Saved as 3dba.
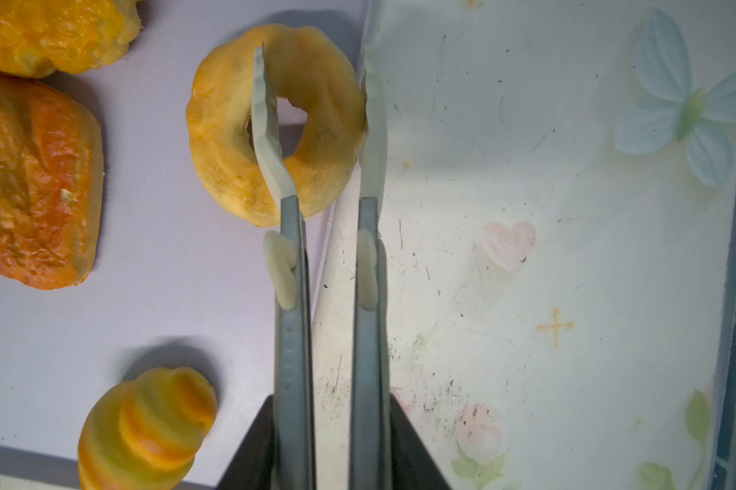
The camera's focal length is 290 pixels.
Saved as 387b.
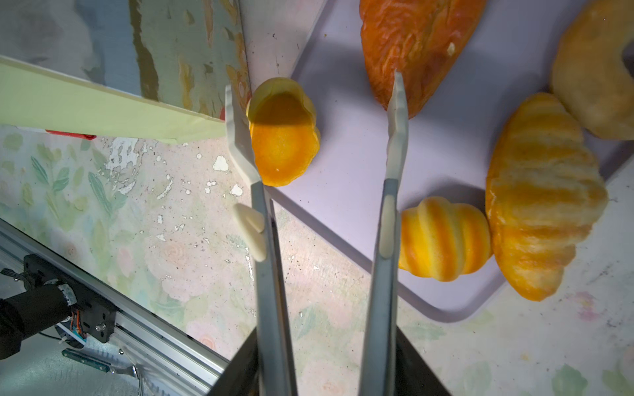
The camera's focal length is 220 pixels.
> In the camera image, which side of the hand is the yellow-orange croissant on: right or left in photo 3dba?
left
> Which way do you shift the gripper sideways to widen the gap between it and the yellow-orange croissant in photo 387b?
left
